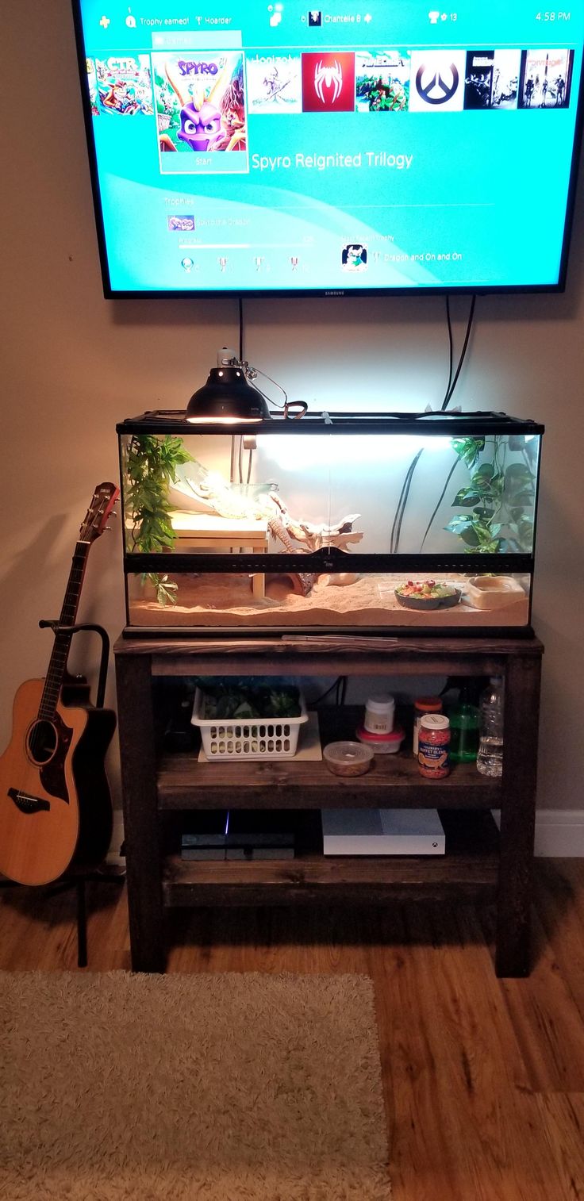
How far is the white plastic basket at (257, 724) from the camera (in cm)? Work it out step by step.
Opposite edges: (191, 723), (307, 721)
True span ≈ 26.6 cm
Span in the image = √((307 - 191)² + (723 - 721)²) = 116 px
Focal length ≈ 820 px
Depth = focal length × true span / span in the image = 820 × 26.6 / 116 = 188.0 cm
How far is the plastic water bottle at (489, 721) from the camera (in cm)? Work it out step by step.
Opposite edges: (494, 677), (489, 777)
True span ≈ 22.6 cm
Span in the image = √((494 - 489)² + (777 - 677)²) = 100 px
Depth = focal length × true span / span in the image = 820 × 22.6 / 100 = 185.3 cm
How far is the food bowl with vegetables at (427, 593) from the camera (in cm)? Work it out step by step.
Opposite edges: (395, 596), (461, 593)
True span ≈ 14.1 cm
Span in the image = √((461 - 395)² + (596 - 593)²) = 66 px
Depth = focal length × true span / span in the image = 820 × 14.1 / 66 = 175.2 cm
